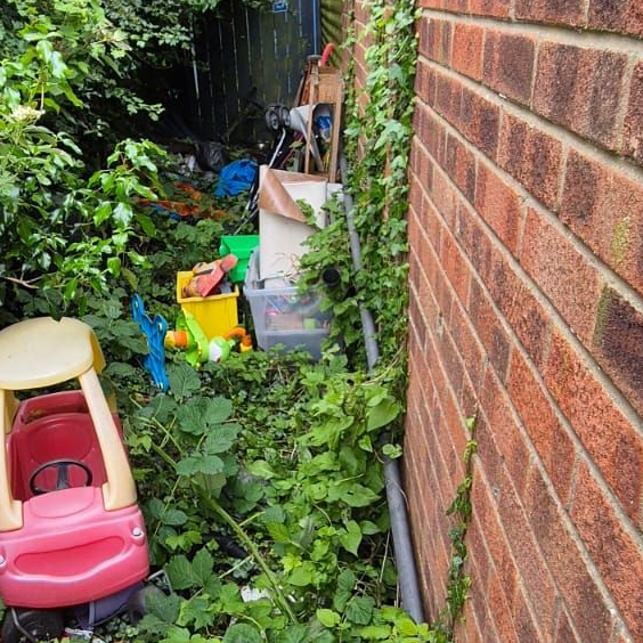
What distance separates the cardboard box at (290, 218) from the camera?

Approximately 3.33 metres.

